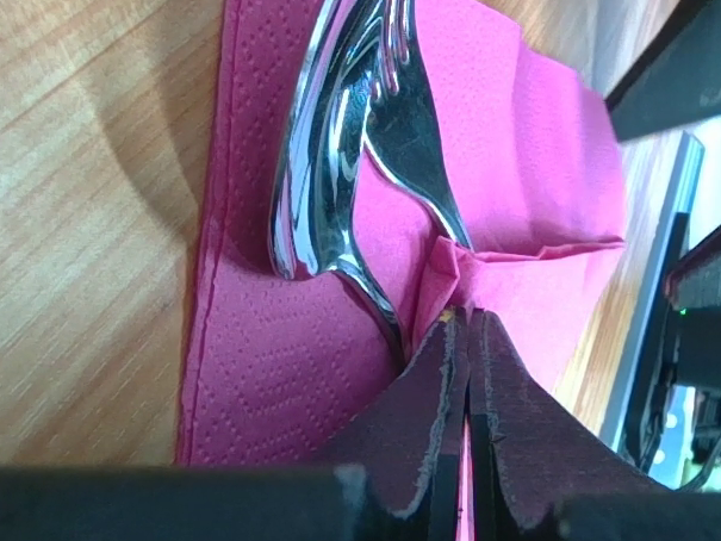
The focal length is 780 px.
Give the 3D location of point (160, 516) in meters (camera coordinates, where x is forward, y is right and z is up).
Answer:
(0.034, -0.008, -0.010)

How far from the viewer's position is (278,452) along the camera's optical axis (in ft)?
0.366

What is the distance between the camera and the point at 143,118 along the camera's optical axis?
0.082 m

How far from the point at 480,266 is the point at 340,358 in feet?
0.132

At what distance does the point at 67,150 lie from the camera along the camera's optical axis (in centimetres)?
7.4

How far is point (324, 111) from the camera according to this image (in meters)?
0.101

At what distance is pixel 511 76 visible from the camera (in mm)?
169

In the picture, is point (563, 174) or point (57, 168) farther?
point (563, 174)

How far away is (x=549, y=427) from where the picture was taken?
0.088m

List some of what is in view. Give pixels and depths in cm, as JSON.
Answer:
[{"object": "utensils", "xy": [353, 117], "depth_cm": 10.9}]

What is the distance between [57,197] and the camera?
0.243 ft

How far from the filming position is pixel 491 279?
156mm

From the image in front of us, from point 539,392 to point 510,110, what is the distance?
0.090 m

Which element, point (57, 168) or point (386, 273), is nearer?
point (57, 168)

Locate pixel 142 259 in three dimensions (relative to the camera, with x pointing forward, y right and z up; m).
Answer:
(0.084, -0.022, 0.001)

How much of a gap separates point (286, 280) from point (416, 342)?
0.131ft

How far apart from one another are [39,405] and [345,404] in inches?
2.25

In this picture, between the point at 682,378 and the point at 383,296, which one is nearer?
the point at 383,296
